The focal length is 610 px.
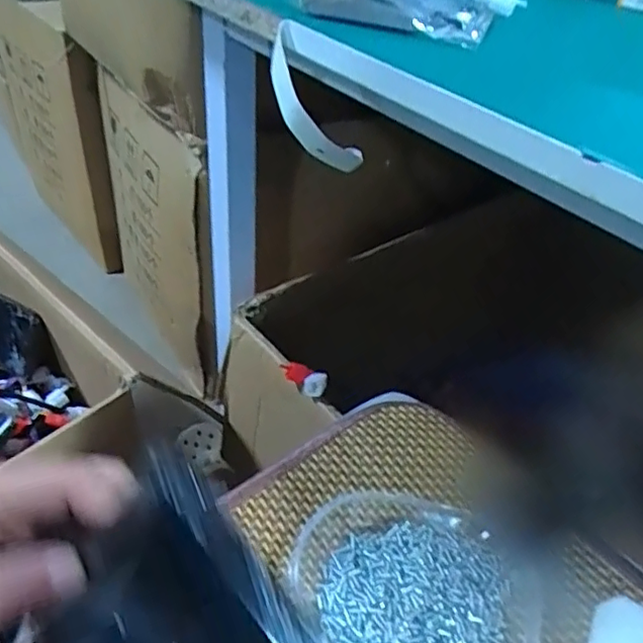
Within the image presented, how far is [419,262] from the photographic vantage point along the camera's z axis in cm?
101.4

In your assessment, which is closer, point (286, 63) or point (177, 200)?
point (286, 63)

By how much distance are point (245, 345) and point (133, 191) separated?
487 millimetres

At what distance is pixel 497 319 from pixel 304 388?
2.023 feet

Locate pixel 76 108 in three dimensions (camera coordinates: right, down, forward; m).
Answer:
(-0.576, -0.500, 1.432)

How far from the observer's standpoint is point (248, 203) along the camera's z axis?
775 millimetres

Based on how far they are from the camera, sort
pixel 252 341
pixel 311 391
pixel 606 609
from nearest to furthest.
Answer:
pixel 606 609
pixel 311 391
pixel 252 341

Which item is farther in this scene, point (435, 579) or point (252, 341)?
point (252, 341)

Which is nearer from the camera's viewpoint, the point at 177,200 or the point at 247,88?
the point at 247,88

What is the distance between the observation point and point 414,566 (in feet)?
1.281

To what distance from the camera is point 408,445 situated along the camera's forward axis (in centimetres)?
45.3

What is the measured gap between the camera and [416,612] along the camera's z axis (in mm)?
365

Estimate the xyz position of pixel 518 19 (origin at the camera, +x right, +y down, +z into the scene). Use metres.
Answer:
(0.159, -0.244, 0.493)

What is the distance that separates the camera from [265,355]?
683mm

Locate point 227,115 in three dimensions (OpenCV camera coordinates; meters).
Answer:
(-0.103, -0.227, 0.672)

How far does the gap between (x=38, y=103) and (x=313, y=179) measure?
0.952m

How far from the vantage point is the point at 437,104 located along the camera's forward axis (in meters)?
0.346

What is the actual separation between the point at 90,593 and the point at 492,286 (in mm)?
958

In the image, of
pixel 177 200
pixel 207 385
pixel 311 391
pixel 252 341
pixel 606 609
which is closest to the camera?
pixel 606 609

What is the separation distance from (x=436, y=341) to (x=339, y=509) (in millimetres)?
775

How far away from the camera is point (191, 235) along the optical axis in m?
0.970

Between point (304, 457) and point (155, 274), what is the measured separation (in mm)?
771

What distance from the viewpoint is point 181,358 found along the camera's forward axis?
1.295 metres
